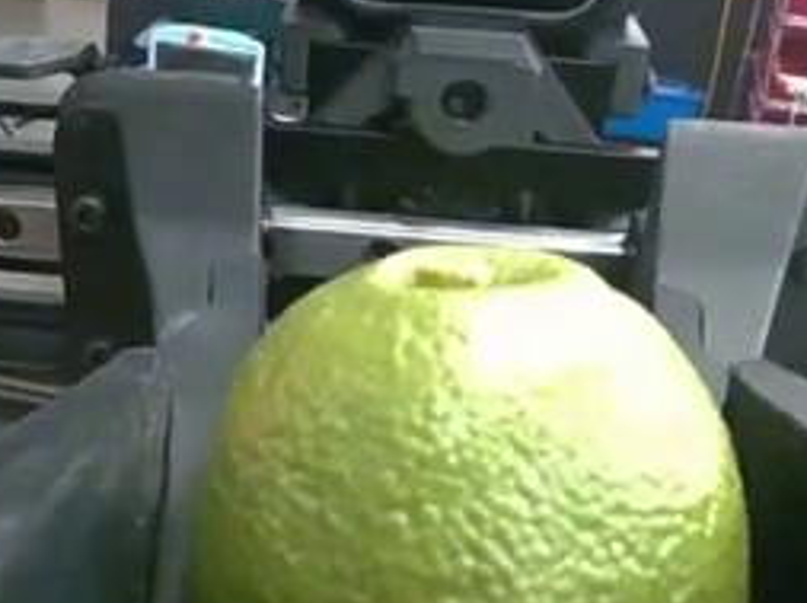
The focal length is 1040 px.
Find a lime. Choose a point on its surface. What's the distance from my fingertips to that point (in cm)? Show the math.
Where the fingertips would meet: pixel (467, 402), depth ≈ 10.9 cm
Lime: pixel (467, 524), depth ≈ 7.9 cm
Ahead = object depth − fingertip depth = 7.9 − 10.9 = -3.0 cm
Right of the fingertips ≈ -0.3 cm
Down from the fingertips ≈ 0.4 cm
Total distance = √(ahead² + right² + down²) = √((-3.0)² + (-0.3)² + 0.4²) = 3.0 cm
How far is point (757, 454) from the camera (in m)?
0.102
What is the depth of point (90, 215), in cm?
13.6
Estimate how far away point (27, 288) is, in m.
0.171
